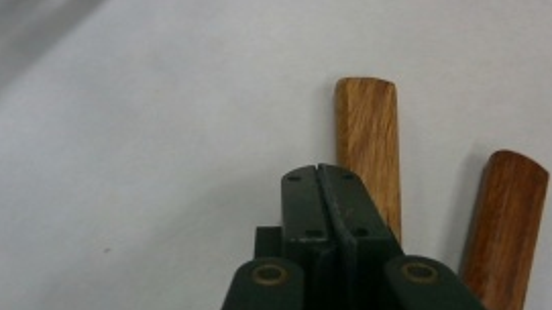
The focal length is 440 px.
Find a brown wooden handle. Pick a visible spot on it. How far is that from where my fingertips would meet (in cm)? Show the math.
Where the fingertips would meet: pixel (321, 197), depth ~ 11.2 cm
Brown wooden handle: pixel (504, 233), depth ~ 11.3 cm
Forward = object depth - fingertip depth = 11.3 - 11.2 = 0.1 cm
Right of the fingertips ~ 4.7 cm
Down from the fingertips ~ 1.0 cm
Total distance = sqrt(forward**2 + right**2 + down**2) = sqrt(0.1**2 + 4.7**2 + 1.0**2) = 4.8 cm
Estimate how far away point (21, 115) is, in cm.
10.9
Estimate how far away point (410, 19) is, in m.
0.136
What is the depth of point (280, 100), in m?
0.122
